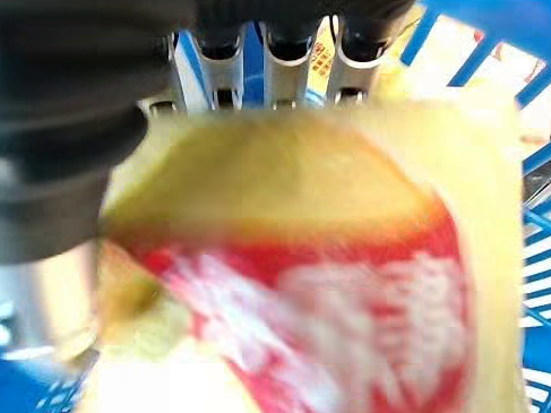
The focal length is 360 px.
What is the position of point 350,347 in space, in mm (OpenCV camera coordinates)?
(24, 47, 122)

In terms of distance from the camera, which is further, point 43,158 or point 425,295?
point 425,295

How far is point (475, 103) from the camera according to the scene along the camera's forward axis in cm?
16.0

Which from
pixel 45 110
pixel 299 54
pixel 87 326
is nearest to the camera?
pixel 45 110

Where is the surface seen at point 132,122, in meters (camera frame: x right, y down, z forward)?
(-0.030, -0.018, 0.073)

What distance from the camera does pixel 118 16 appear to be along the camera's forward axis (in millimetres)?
57

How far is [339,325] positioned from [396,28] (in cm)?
9.6

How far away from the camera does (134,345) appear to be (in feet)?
0.37

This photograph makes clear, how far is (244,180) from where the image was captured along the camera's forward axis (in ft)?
0.45

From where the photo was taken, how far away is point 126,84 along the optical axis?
6.5 centimetres

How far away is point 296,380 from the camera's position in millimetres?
111

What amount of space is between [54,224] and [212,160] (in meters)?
0.08

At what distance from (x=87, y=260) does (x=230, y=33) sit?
0.09m

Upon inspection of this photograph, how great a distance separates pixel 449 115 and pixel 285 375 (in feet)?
0.38

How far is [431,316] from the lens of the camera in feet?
0.40

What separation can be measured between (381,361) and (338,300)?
0.02 meters

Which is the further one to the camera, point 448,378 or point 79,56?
point 448,378

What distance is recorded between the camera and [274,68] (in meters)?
0.15

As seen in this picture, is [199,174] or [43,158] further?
[199,174]

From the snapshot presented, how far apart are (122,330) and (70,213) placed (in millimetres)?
58

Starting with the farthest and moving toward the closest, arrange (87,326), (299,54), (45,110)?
1. (299,54)
2. (87,326)
3. (45,110)

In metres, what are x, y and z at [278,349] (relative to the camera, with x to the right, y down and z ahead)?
(0.001, 0.047, 0.118)

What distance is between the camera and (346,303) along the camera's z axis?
126 mm
